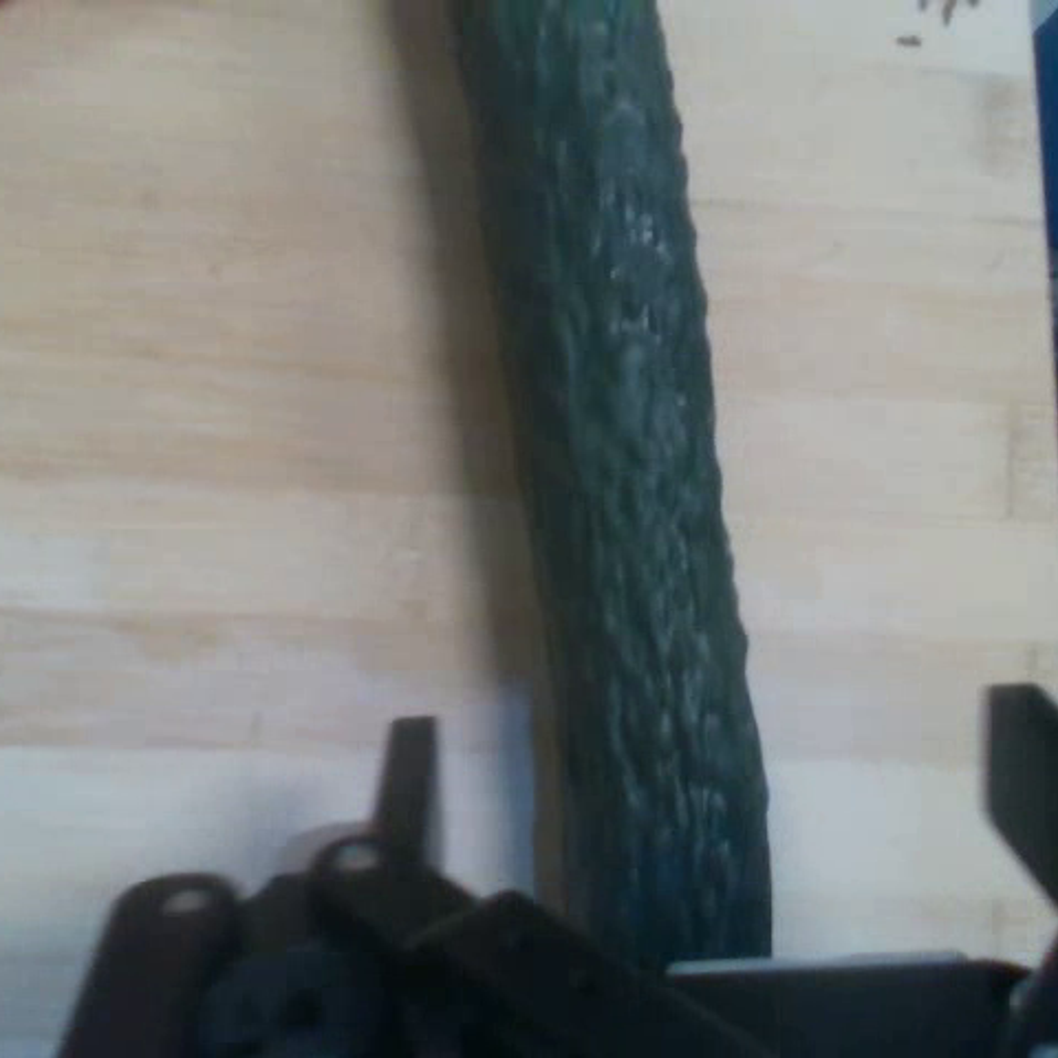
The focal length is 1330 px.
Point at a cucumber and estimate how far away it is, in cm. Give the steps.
Location: (629, 486)
Endpoints: (527, 489), (717, 463)
Apparent span = √((717 − 527)² + (489 − 463)²) = 192 px
Actual span ≈ 3.2 cm
Distance from the camera = focal length × actual span ÷ apparent span = 1330 × 3.2 ÷ 192 = 22.2 cm
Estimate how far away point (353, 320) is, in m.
0.254
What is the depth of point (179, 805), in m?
0.233
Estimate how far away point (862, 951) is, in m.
0.247
